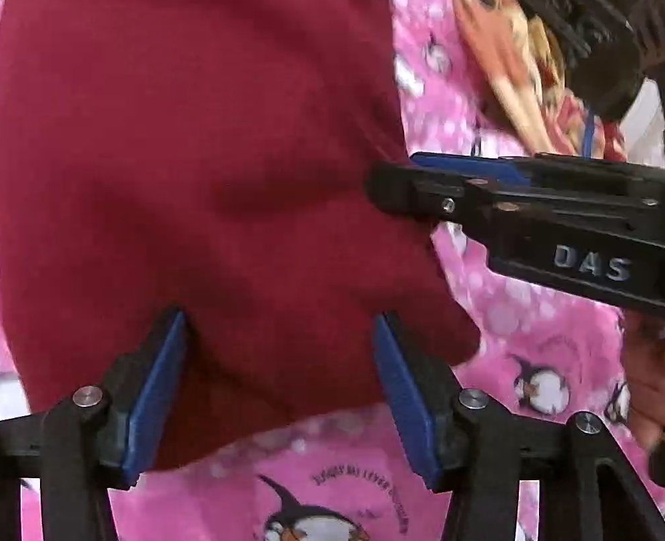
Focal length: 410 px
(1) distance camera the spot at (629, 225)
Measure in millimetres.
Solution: Estimated at 87 millimetres.
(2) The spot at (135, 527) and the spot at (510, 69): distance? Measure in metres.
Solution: I get 0.498 metres.
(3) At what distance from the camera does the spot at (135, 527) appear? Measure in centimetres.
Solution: I'd say 12.0 centimetres.
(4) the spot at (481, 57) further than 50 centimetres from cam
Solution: no
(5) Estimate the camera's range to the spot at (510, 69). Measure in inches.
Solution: It's roughly 15.3 inches from the lens.
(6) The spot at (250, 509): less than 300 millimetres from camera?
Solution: yes
